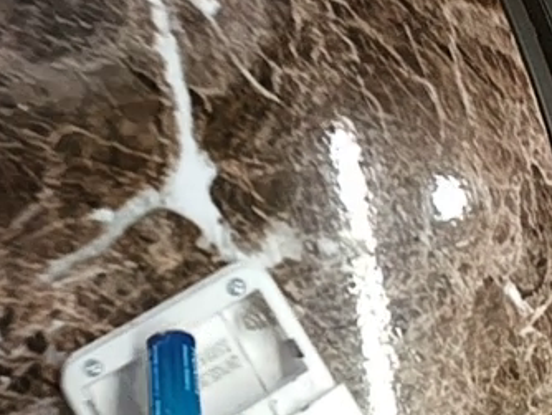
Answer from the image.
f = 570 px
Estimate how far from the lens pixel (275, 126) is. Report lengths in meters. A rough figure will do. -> Approximately 0.15 meters.
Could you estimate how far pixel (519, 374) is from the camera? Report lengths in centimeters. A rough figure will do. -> Maybe 14 centimeters.
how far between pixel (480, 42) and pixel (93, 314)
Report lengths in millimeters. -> Best guess: 142 millimeters.
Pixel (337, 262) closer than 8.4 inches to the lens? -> Yes
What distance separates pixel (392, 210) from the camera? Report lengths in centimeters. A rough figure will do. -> Around 15 centimeters.
